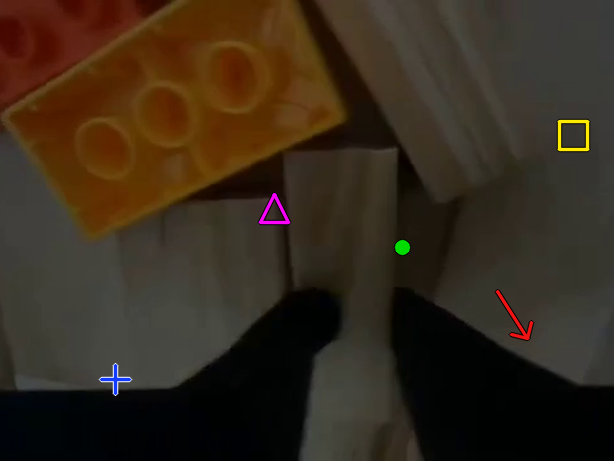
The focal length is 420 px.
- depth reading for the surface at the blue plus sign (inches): 5.3
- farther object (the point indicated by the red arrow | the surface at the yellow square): point indicated by the red arrow
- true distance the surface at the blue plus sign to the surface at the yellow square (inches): 5.7
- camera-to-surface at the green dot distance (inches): 4.1
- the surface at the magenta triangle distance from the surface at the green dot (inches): 1.3
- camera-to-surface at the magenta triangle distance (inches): 4.0
